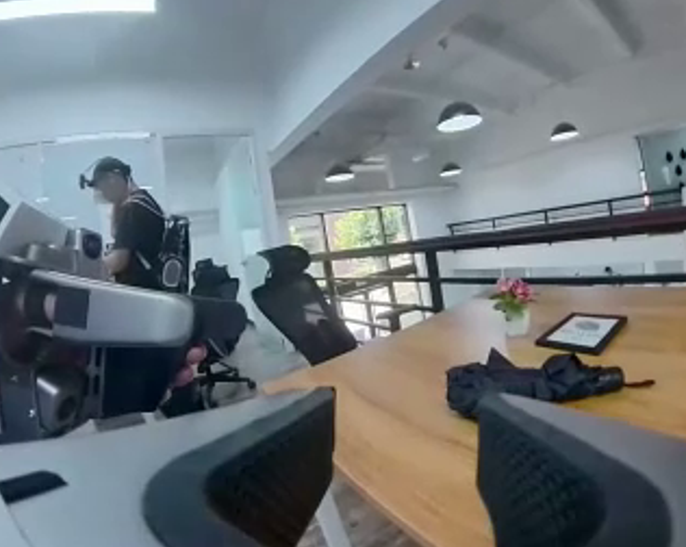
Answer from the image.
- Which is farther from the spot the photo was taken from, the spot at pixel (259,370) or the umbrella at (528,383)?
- Farther: the spot at pixel (259,370)
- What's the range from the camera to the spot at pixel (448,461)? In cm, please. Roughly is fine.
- Approximately 41 cm.
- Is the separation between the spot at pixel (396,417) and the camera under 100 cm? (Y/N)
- Y
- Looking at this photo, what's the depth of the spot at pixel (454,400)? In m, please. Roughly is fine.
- The depth is 0.49 m.
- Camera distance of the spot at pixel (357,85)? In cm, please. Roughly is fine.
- It's roughly 211 cm from the lens.
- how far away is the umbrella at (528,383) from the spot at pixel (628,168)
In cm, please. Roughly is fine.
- About 635 cm apart.
